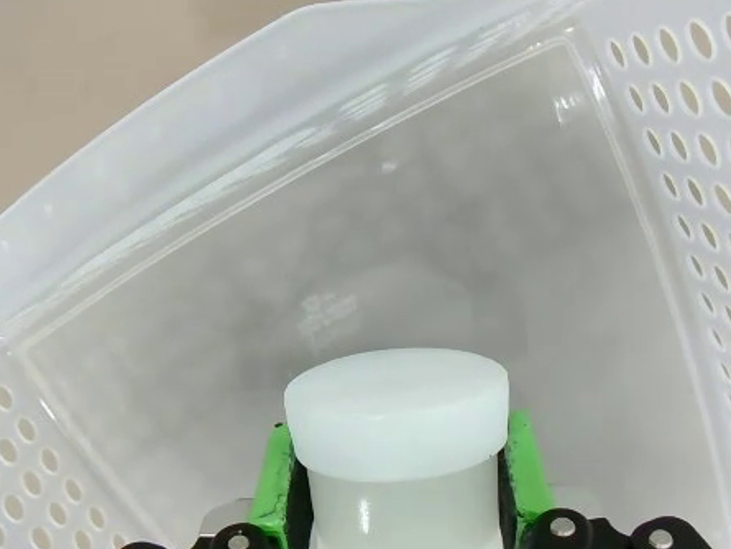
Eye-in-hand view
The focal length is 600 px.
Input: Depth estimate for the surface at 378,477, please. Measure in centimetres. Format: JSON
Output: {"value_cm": 11.5}
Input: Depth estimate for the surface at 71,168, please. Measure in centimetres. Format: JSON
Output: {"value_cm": 7.9}
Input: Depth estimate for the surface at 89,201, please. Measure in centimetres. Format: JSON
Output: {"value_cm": 8.1}
